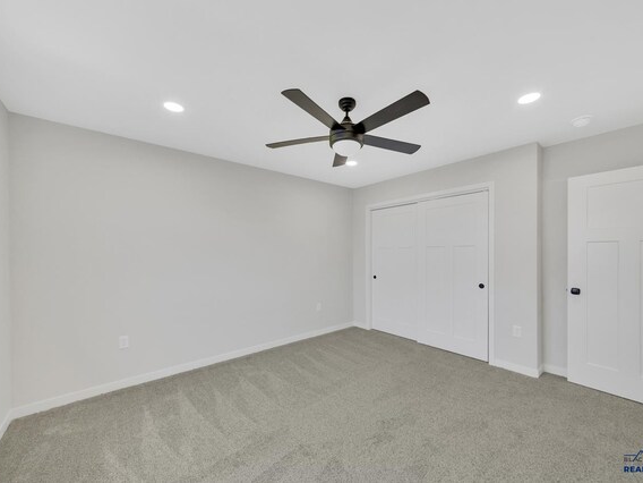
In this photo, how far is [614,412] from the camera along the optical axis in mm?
2275

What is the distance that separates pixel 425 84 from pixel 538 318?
2.67 m

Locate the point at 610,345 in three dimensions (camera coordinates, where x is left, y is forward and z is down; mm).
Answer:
(-2679, 2563, 957)

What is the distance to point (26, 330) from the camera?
2.41m

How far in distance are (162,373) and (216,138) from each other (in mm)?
2526

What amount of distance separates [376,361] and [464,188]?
2.40m

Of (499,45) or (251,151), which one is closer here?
(499,45)

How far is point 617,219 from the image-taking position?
2.54 meters

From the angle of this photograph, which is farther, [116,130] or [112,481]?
[116,130]

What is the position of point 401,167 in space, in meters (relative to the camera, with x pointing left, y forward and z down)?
(-1.09, 3.82, -1.01)

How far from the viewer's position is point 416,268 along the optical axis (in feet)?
13.6

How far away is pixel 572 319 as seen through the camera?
2772 millimetres

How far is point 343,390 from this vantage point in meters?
2.72

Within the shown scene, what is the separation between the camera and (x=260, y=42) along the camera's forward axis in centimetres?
158

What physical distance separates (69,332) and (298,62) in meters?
2.95

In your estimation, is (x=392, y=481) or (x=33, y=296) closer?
(x=392, y=481)

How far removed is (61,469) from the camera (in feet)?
5.84

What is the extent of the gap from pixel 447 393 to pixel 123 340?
3.17 meters

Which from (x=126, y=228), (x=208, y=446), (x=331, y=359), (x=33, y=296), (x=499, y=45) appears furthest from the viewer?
(x=331, y=359)

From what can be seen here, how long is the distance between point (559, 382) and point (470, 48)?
315 cm

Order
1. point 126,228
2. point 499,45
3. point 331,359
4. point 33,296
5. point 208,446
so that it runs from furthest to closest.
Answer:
point 331,359
point 126,228
point 33,296
point 208,446
point 499,45

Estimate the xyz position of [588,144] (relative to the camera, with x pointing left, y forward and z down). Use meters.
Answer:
(-2.70, 2.80, -0.98)

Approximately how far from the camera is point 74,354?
2.60 m
